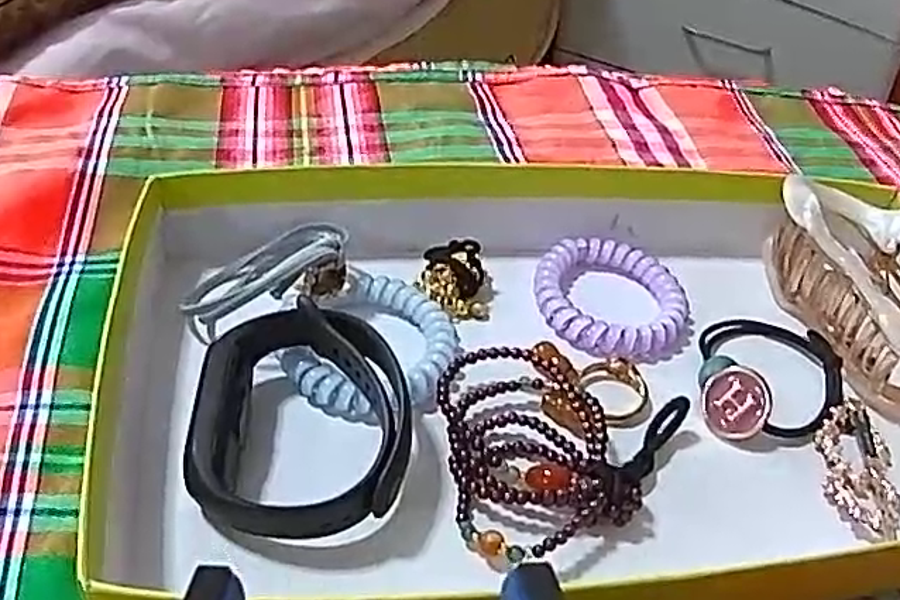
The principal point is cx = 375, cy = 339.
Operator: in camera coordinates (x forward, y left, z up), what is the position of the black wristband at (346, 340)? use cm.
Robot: [22.1, 0.6, 0.6]
